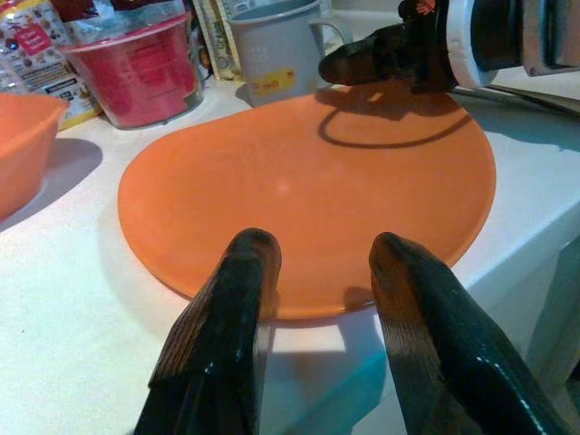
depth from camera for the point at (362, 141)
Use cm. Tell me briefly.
About 24.9 cm.
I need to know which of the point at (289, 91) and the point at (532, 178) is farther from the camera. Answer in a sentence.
I'd go with the point at (289, 91).
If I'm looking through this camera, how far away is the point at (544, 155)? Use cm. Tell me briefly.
Somewhere near 20.8 cm.
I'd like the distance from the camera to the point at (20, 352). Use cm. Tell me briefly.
Maybe 16.4 cm.
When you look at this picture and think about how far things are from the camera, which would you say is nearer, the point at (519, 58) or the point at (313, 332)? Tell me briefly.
the point at (313, 332)
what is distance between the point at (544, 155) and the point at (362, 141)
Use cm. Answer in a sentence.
I get 10.6 cm.
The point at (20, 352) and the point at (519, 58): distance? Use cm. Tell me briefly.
roughly 28.5 cm
